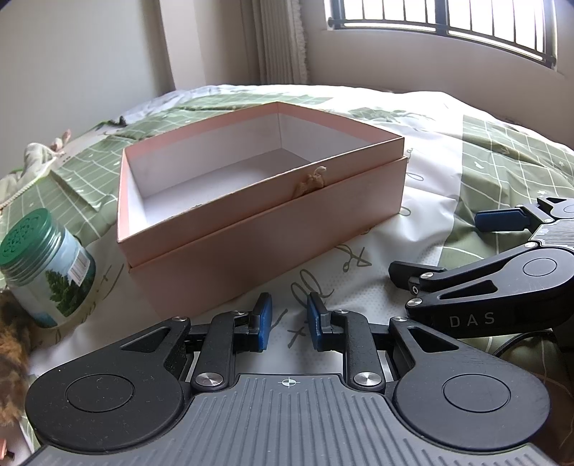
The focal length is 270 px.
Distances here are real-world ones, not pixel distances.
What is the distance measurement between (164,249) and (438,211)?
8.13 inches

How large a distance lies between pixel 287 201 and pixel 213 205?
42 mm

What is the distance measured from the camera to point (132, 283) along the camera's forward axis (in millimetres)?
184

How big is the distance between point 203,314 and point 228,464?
122mm

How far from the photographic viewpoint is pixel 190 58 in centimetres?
124.7

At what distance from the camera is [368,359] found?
0.068 m

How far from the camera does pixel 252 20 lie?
140.7cm

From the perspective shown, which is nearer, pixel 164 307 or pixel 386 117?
pixel 164 307

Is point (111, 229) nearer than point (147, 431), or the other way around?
point (147, 431)

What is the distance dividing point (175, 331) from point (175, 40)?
5.415 ft

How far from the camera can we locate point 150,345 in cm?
7.6

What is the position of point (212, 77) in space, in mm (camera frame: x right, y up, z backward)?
(-486, 1031, -1470)

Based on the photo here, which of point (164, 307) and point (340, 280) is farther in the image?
point (340, 280)

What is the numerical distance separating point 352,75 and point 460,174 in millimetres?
1483

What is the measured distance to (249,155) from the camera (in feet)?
1.059

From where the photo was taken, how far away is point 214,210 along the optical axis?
125 mm

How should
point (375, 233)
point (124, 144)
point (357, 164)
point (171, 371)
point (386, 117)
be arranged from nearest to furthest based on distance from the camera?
point (171, 371) → point (357, 164) → point (375, 233) → point (386, 117) → point (124, 144)

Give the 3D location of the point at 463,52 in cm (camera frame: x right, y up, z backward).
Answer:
(90.9, 95.2, -90.9)

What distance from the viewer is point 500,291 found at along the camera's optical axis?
0.261 ft

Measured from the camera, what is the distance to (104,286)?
0.185 meters

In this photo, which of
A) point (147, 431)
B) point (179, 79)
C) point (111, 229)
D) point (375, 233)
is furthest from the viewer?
point (179, 79)

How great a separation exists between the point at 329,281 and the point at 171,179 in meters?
0.222

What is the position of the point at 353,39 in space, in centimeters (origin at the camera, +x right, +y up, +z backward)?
(39.3, 116.7, -123.5)
